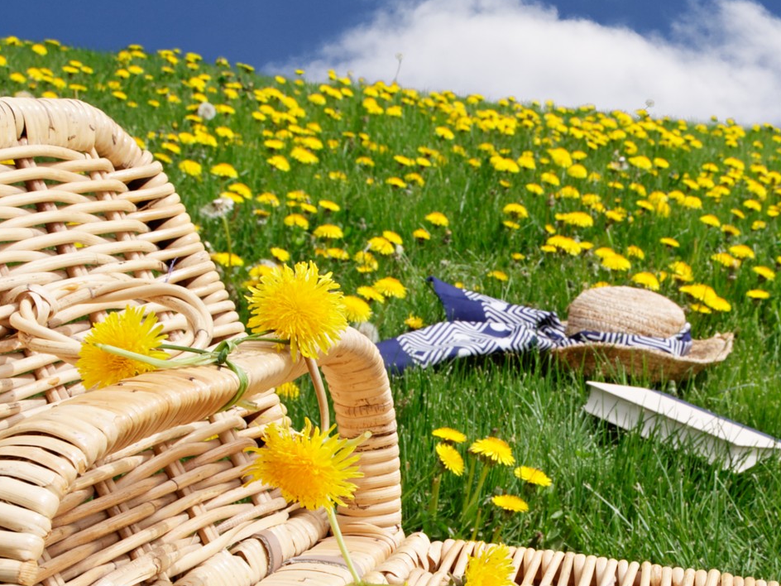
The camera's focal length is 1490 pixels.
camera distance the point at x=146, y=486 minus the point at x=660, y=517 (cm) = -49
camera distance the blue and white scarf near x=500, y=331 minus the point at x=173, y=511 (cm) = 94
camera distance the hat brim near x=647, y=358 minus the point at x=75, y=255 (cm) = 92
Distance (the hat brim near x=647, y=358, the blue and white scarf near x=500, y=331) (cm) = 25
